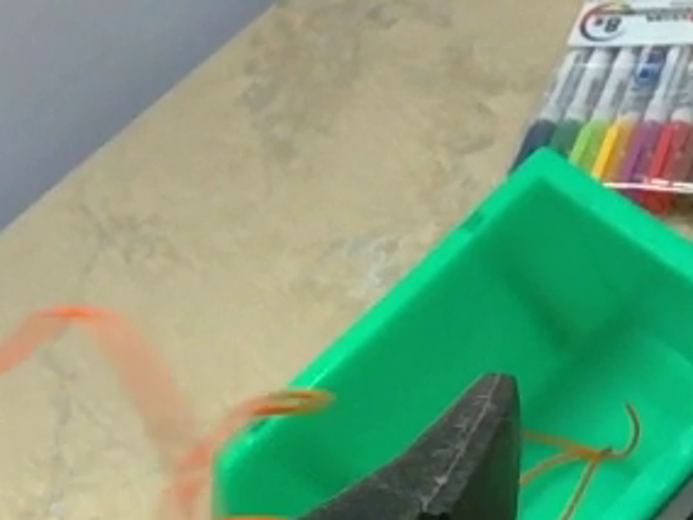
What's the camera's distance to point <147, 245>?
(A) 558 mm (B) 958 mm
A
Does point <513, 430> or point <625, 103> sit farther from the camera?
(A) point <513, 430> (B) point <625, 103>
B
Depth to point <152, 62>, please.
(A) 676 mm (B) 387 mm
A
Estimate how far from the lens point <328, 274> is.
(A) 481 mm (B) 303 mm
A
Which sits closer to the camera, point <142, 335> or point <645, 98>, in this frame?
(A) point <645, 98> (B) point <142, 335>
A
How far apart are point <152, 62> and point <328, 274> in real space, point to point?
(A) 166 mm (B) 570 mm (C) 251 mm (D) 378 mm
C
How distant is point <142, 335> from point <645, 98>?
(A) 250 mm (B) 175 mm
A
